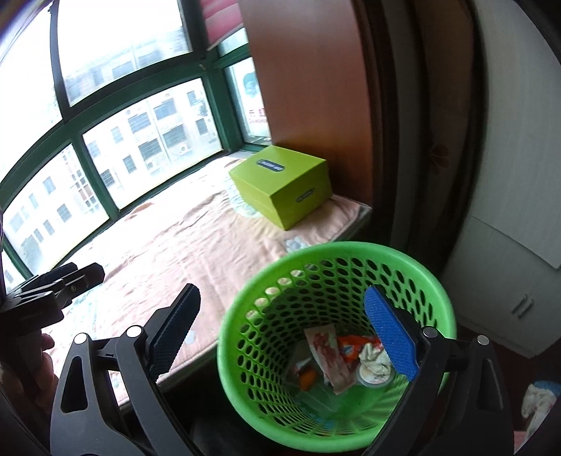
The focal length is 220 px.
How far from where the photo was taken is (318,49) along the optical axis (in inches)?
11.11

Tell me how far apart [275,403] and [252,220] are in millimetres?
362

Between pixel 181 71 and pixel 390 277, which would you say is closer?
pixel 390 277

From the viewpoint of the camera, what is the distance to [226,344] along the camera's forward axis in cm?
21.6

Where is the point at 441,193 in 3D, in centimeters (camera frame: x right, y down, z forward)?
(50.4, -10.6, 54.5)

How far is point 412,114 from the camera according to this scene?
1.310ft

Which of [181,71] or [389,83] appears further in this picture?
[181,71]

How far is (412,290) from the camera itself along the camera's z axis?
9.53 inches

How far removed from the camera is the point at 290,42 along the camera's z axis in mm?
309

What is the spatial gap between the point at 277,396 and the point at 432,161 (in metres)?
0.683

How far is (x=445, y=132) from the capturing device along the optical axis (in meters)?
0.427

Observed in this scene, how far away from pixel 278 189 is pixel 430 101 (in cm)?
49.4

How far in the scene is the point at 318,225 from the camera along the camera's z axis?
1.342 feet

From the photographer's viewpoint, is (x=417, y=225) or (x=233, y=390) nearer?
(x=233, y=390)

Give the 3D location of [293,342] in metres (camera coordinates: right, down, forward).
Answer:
(0.021, 0.214, 0.361)

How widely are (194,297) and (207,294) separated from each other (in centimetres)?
25.8

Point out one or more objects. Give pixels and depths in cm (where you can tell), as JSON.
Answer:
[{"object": "white cabinet", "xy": [519, 246]}, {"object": "orange wrapper", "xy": [352, 346], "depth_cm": 32.4}, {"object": "printed paper packet", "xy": [328, 354], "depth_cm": 31.4}, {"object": "crumpled paper ball", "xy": [373, 356], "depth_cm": 28.2}]

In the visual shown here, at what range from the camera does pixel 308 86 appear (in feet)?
1.168
